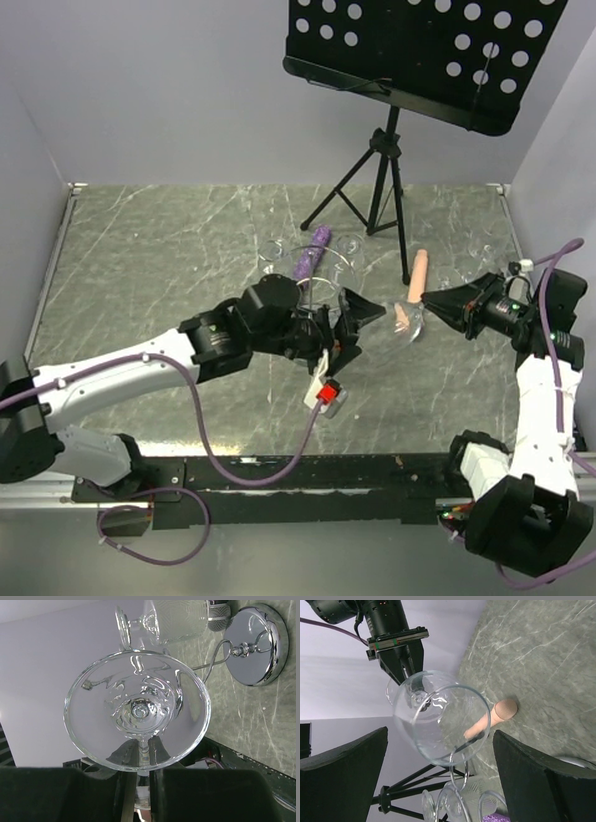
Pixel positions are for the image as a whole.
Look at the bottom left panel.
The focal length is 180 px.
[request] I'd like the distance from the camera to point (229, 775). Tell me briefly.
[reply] Around 32 millimeters.
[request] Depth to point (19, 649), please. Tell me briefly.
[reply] About 855 millimeters from the camera.
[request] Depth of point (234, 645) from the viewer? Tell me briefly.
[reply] Looks like 359 millimeters.
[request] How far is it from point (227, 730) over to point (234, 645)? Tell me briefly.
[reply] Somewhere around 259 millimeters.
